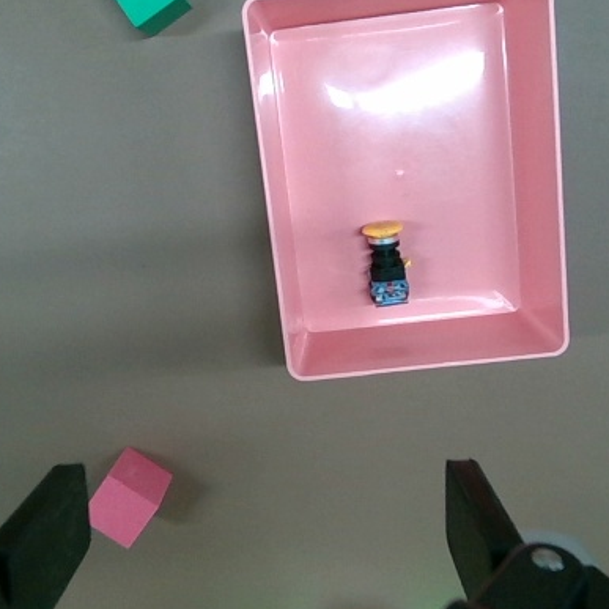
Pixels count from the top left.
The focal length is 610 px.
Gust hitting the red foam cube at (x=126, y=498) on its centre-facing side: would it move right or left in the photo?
Left
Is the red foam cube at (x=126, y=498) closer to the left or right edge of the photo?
Left
